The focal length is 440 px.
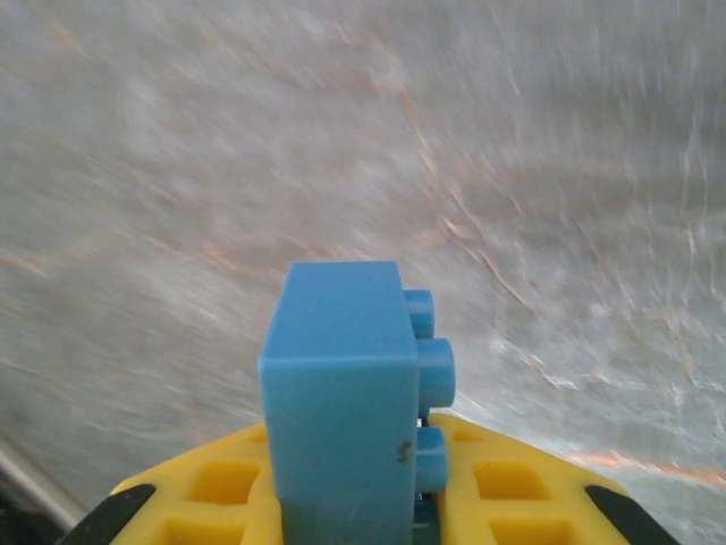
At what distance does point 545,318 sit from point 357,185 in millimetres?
97

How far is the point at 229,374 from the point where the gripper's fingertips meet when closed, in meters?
0.159

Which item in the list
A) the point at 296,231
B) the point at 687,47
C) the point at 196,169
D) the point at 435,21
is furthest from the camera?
the point at 196,169

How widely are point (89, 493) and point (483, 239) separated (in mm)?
294

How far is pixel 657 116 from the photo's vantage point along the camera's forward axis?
15.4cm

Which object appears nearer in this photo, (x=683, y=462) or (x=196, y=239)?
(x=683, y=462)

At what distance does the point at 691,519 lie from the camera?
0.155 metres

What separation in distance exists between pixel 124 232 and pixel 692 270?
0.278 meters

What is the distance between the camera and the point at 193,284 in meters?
0.240

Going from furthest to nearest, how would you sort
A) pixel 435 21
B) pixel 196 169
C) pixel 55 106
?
pixel 55 106 → pixel 196 169 → pixel 435 21

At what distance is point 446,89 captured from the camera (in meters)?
0.183

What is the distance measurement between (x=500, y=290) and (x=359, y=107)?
101 mm

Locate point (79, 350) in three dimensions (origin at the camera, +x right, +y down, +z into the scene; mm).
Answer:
(-183, 52, 280)

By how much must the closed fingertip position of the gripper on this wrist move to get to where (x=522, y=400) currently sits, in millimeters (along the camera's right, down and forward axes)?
(61, 17, 83)

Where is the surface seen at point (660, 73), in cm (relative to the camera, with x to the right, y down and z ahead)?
(10.2, -6.8, 15.3)

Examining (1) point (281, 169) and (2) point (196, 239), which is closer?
(1) point (281, 169)

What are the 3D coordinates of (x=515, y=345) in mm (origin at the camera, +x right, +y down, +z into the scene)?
(59, 31, 176)

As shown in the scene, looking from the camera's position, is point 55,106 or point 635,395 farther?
point 55,106

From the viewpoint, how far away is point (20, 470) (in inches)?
12.19

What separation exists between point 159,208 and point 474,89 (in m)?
0.179

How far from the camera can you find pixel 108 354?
0.884 feet

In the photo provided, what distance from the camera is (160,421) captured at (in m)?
0.255

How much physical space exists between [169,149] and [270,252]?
0.087 metres

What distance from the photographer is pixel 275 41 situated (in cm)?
21.4

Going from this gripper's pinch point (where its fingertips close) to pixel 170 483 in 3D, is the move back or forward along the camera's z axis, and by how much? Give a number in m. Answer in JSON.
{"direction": "back", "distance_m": 0.030}

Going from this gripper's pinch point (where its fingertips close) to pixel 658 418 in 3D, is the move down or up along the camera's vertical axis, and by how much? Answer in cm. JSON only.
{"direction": "down", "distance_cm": 1.9}

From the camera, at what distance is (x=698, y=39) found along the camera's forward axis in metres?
0.149
